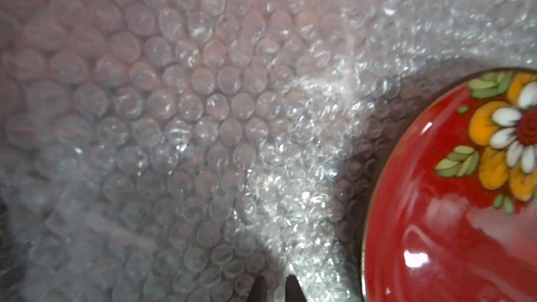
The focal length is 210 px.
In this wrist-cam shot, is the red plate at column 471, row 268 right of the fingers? Yes
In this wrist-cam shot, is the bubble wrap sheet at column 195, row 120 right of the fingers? No
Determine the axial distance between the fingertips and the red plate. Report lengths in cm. 2.0 cm
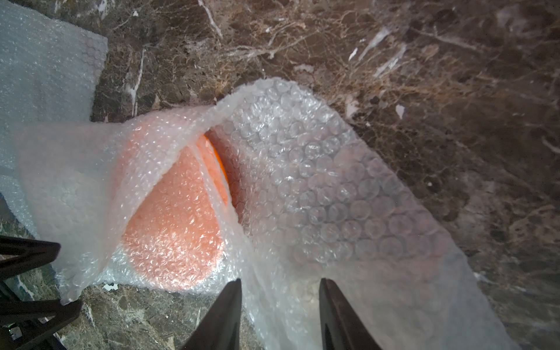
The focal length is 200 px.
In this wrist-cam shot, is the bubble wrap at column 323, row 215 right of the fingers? Yes
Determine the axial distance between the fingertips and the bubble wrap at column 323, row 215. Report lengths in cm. 5.1 cm
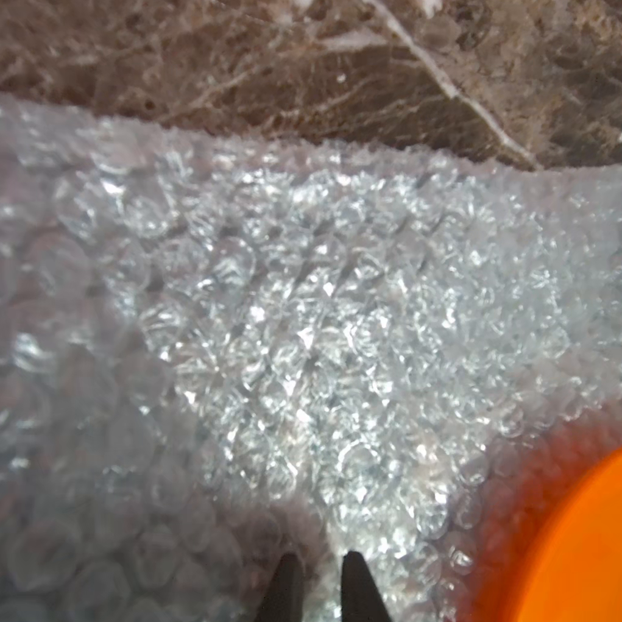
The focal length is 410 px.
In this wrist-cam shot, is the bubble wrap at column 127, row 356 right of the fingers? No
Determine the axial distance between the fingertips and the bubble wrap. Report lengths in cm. 1.5 cm
